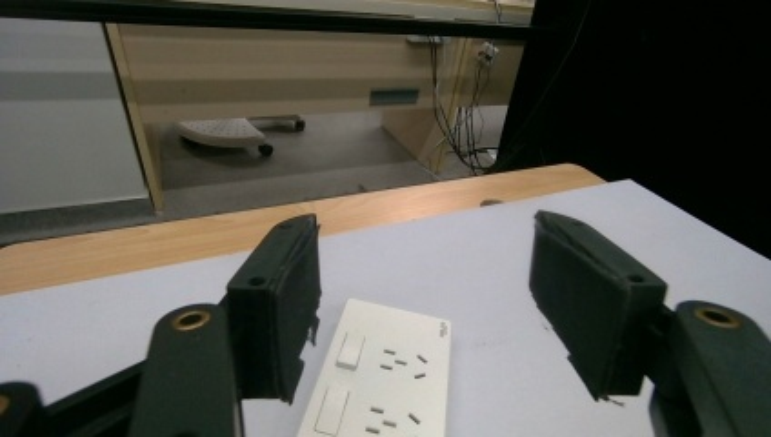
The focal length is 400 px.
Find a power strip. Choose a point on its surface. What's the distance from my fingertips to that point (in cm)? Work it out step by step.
Where the fingertips would meet: pixel (421, 241), depth ≈ 11.2 cm
Power strip: pixel (379, 396), depth ≈ 24.8 cm
Ahead = object depth - fingertip depth = 24.8 - 11.2 = 13.6 cm
Right of the fingertips ≈ -1.4 cm
Down from the fingertips ≈ 10.6 cm
Distance = √(ahead² + right² + down²) = √(13.6² + (-1.4)² + 10.6²) = 17.3 cm
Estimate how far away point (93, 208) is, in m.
1.29
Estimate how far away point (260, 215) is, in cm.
45.6
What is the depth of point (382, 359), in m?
0.27
